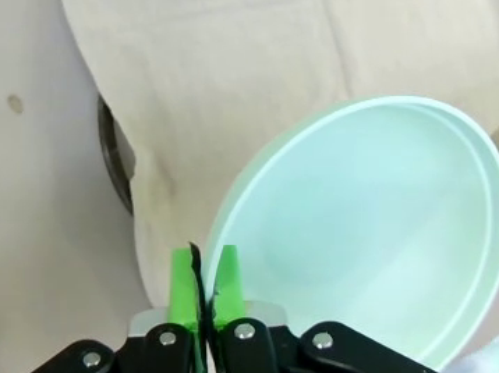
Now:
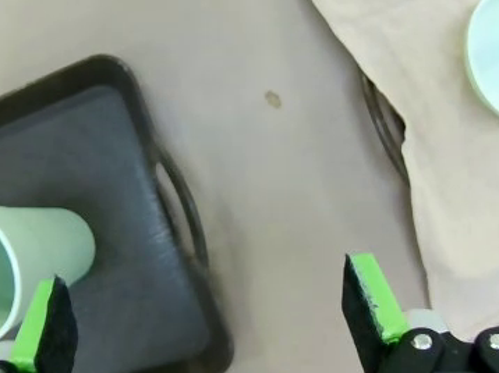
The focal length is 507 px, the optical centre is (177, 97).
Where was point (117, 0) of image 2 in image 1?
out of view
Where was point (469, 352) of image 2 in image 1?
on the gripper
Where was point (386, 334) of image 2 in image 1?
on the gripper
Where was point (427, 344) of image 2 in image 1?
on the gripper
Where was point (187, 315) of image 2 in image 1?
out of view
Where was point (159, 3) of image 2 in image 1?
out of view
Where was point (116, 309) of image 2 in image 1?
out of view
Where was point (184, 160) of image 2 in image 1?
out of view
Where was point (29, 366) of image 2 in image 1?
on the gripper
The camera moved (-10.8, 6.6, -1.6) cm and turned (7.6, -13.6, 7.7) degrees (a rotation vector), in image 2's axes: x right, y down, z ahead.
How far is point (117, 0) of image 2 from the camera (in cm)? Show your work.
Same point in image 1: out of view, so can't triangulate
Estimated depth ~ 45.1 cm
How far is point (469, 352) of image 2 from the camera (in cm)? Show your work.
Same point in image 1: it moves with the camera, so can't triangulate
Estimated depth ~ 8.5 cm
